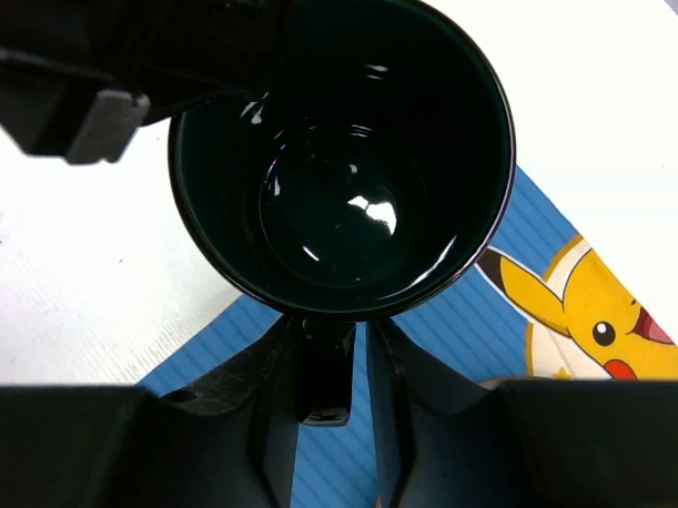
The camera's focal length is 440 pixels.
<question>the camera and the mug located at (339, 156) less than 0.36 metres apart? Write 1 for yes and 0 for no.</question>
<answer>1</answer>
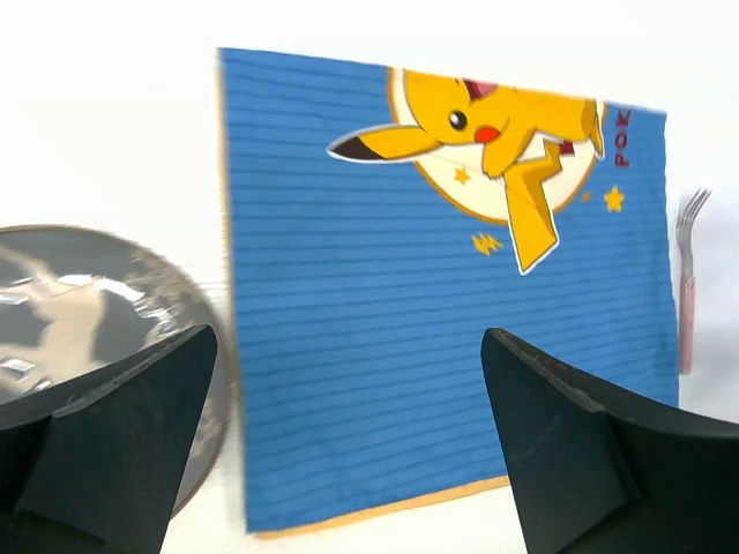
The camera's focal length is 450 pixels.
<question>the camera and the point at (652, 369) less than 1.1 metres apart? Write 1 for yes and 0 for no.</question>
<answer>1</answer>
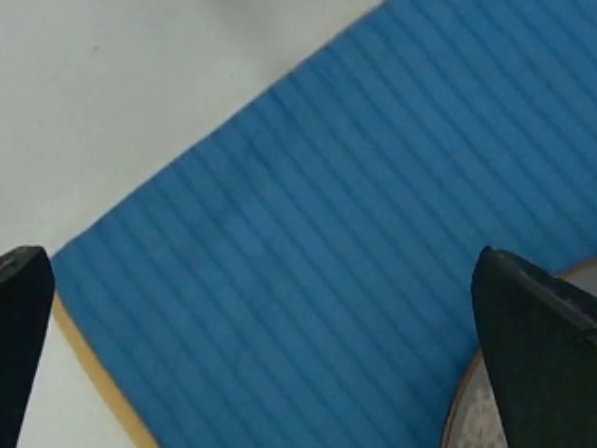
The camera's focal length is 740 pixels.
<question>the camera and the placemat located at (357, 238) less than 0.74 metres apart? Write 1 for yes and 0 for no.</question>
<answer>1</answer>
